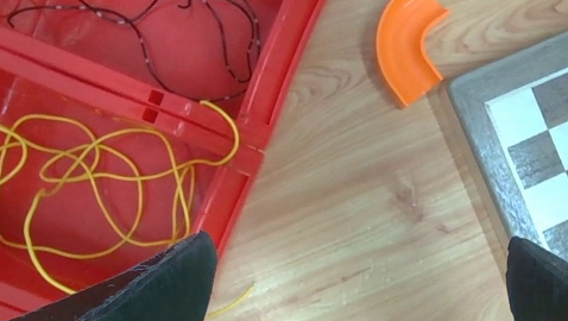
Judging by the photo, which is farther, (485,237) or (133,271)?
(485,237)

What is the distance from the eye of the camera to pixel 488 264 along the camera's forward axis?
340 millimetres

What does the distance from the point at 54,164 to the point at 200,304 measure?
0.826ft

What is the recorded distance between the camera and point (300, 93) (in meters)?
0.353

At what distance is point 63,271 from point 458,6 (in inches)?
12.06

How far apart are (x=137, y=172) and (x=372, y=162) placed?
0.154m

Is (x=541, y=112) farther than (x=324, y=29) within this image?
No

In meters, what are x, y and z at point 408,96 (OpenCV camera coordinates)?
(0.083, -0.042, 0.335)

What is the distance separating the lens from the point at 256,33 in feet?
1.147

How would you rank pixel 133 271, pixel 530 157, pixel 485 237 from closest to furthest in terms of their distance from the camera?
pixel 133 271 < pixel 530 157 < pixel 485 237

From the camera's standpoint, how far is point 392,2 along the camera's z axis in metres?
0.334

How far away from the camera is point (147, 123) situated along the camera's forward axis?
0.278m

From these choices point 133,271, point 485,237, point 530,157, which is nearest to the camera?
point 133,271

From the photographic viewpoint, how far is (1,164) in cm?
35.6

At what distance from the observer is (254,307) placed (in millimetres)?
350

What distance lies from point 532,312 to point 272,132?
221mm

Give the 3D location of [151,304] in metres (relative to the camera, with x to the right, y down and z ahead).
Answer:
(-0.027, 0.030, 0.108)

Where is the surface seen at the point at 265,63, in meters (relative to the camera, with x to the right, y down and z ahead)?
(-0.009, -0.056, 0.308)

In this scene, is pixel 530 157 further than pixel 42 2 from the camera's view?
No

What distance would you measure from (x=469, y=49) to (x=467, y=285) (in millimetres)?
165

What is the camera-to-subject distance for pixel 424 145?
0.346 meters

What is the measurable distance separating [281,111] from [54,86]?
0.440 ft

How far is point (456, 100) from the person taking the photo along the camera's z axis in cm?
32.1
